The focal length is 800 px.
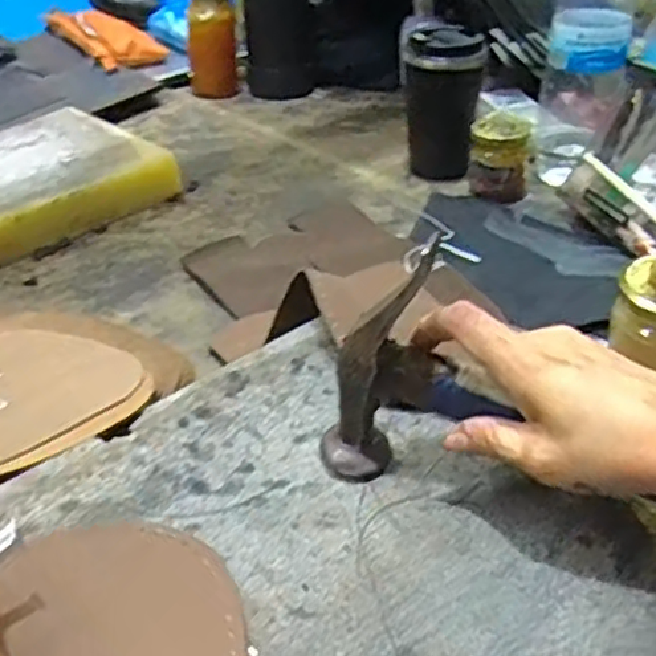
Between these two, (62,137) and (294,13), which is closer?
(62,137)

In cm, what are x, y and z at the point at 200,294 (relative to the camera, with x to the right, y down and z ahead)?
(-11.1, -2.9, 70.4)

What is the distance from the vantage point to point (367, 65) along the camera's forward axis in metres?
1.113

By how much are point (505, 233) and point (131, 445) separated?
16.97 inches

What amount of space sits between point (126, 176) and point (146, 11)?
59.3 cm

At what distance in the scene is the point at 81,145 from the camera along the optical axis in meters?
0.881

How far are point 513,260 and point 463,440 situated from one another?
1.201 ft

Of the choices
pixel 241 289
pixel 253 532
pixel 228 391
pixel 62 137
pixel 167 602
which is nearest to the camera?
pixel 167 602

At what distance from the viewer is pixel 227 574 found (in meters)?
0.361

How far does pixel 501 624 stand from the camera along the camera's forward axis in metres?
0.339

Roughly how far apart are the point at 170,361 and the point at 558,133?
1.731 ft

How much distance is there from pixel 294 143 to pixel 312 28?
0.224 meters

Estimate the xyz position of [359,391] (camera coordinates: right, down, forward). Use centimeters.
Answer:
(1.5, 3.0, 38.1)

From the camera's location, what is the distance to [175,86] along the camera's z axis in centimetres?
112.9

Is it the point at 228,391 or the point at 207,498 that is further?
the point at 228,391

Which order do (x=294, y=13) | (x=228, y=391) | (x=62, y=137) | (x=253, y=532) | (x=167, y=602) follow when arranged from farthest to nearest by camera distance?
(x=294, y=13) > (x=62, y=137) > (x=228, y=391) > (x=253, y=532) > (x=167, y=602)

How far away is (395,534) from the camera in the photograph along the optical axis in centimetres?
37.8

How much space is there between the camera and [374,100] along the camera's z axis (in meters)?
1.084

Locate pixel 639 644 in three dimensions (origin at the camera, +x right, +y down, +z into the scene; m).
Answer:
(0.127, 0.129, 0.325)

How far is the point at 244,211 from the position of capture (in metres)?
0.826

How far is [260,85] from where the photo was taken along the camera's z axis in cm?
114.9

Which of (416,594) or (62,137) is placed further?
(62,137)

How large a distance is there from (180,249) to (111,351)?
224 millimetres
